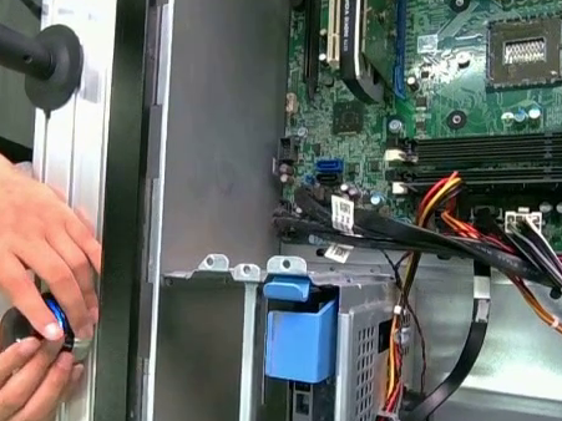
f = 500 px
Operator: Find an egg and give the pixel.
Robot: can't see any egg
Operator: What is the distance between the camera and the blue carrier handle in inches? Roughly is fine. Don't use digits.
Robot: seven inches
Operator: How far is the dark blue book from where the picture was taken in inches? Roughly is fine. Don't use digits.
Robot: dark blue book not found
